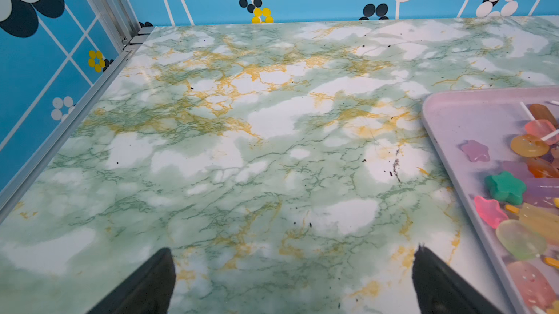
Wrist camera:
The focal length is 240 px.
Q: lateral offset of the lilac tray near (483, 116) from the end effector's fingertips. Tell me briefly. -> For the lilac tray: 19.5cm to the right.
How far must the end effector move forward until its tips are level with the lilac tray? Tell me briefly. -> 15.8cm ahead.
